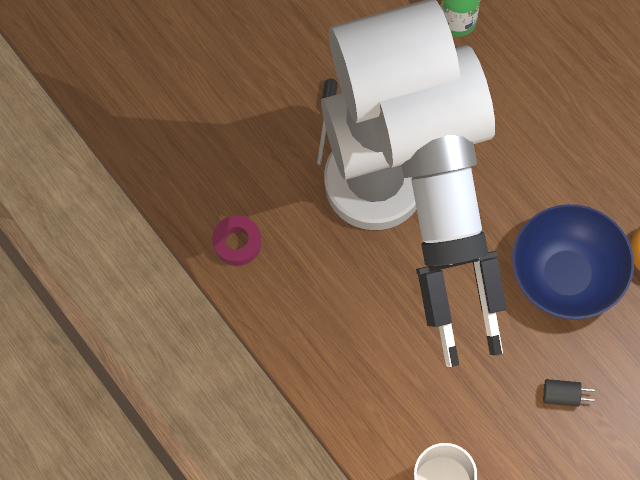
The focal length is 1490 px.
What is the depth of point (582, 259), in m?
1.97
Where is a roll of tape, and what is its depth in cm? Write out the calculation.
Pixel: (233, 227)
Endpoints: (230, 216), (243, 264)
Size in the image = √((243 - 230)² + (264 - 216)²) = 50 px
Physical size ≈ 6.8 cm
Depth = focal length · physical size / size in the image = 1490 · 6.8 / 50 = 202.6 cm
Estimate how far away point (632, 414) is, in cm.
190.0
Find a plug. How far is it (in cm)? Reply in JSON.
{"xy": [564, 393], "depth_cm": 188.3}
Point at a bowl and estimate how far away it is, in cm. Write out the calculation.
Pixel: (573, 261)
Endpoints: (530, 219), (615, 304)
Size in the image = √((615 - 530)² + (304 - 219)²) = 120 px
Physical size ≈ 15.5 cm
Depth = focal length · physical size / size in the image = 1490 · 15.5 / 120 = 192.5 cm
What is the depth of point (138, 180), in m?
2.02
